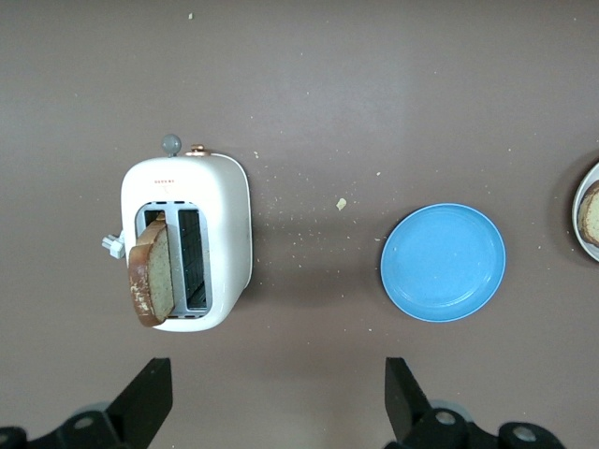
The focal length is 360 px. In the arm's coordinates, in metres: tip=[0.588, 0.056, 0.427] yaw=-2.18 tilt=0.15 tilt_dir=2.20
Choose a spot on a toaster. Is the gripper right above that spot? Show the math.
Toaster: at (187, 243)
Going straight down, the gripper lands at: (308, 206)
Gap right in the image ≈ -0.157 m
Gap up in the image ≈ -0.027 m
Image right, in the arm's axes = (cos(yaw), sin(yaw)) = (cos(-2.18), sin(-2.18)) = (-0.572, -0.820)
Image up, in the arm's axes = (-sin(yaw), cos(yaw)) = (0.820, -0.572)
Move = gap right × image right + gap up × image up = -0.157 × (-0.572, -0.820) + (-0.027) × (0.820, -0.572) = (0.068, 0.144) m
Target = tip + move = (0.588, 0.056) + (0.068, 0.144) = (0.656, 0.200) m
Length of the move = √(0.068² + 0.144²) = 0.159 m
Lined up (within 0.02 m)? 0.159 ≥ 0.02, so no
